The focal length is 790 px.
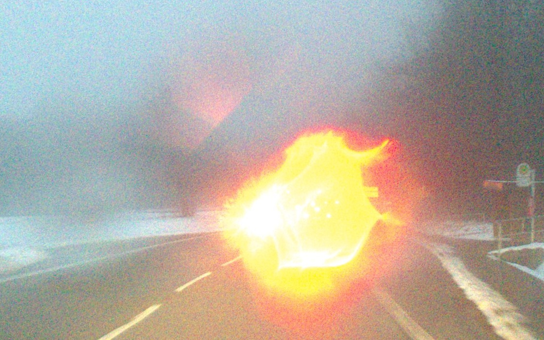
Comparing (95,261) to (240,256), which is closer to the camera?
(95,261)

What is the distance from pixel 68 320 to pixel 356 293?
595cm

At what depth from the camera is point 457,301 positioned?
45.9 ft

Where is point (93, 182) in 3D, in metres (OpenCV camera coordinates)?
(-7.63, 0.52, 33.80)

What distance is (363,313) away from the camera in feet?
38.4

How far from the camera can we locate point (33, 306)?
37.0ft

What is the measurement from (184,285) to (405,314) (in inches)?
180

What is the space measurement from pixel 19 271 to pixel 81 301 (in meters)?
5.75

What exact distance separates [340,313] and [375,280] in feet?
19.4

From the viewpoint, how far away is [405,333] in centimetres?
982

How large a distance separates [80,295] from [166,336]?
4.25 m

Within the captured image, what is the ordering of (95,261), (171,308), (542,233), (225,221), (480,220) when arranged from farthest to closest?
(225,221) → (480,220) → (542,233) → (95,261) → (171,308)

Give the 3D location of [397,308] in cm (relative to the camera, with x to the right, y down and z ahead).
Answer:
(198, 208, 1232)

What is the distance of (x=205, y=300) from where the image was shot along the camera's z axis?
1263 centimetres

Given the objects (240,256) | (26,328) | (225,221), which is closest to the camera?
(26,328)

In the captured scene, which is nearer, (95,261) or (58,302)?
(58,302)

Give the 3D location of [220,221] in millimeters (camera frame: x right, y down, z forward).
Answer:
(-3563, 3378, 54489)

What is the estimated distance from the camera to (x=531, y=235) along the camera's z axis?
3087 centimetres

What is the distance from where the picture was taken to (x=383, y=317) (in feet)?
37.2

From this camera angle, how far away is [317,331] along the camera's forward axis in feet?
32.2

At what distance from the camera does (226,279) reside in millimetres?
15962

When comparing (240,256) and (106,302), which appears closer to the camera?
(106,302)

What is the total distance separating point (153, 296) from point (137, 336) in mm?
3883
